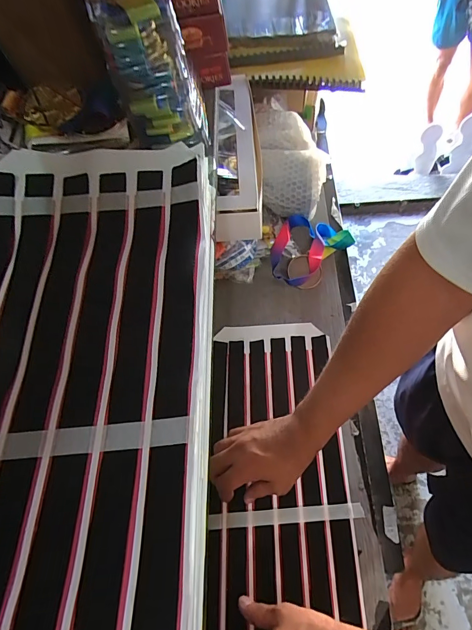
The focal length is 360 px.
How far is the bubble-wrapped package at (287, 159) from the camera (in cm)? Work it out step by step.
Opposite edges: (275, 97), (286, 218)
True span ≈ 23.1 cm
Span in the image = √((286 - 275)² + (218 - 97)²) = 121 px
Distance from the camera = focal length × true span / span in the image = 360 × 23.1 / 121 = 68.7 cm
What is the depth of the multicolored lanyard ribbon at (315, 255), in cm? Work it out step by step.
Opposite edges: (285, 283), (347, 229)
True span ≈ 15.5 cm
Span in the image = √((347 - 285)² + (283 - 229)²) = 82 px
Distance from the camera = focal length × true span / span in the image = 360 × 15.5 / 82 = 68.0 cm
